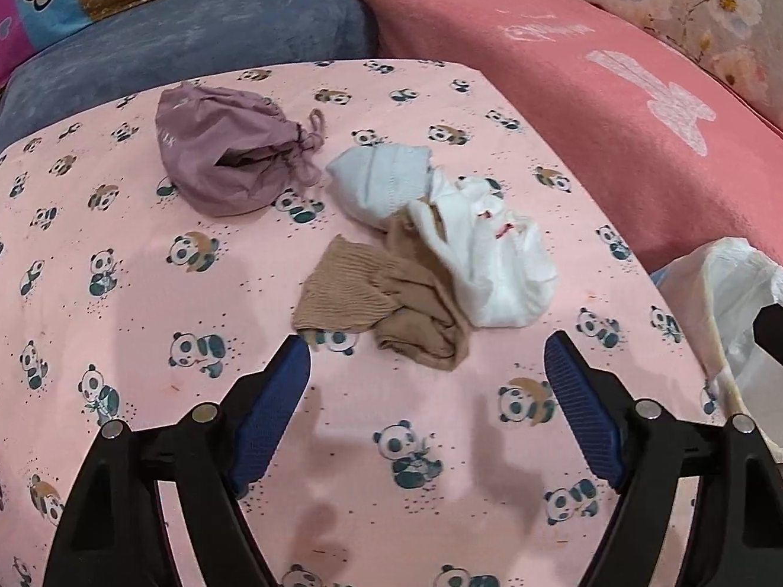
Depth reading at the beige rag? [metres]

0.193 m

Looking at the beige rag, how wide is it? [metres]

0.048 m

Measure how far the beige rag at 359,289 and the panda-print sheet at 414,492 are from each other. [metres]

0.110 m

how long is the beige rag actually, not in the image
[metres]

0.090 m

How far away from the viewer does the panda-print sheet sit? [metres]

0.142 m

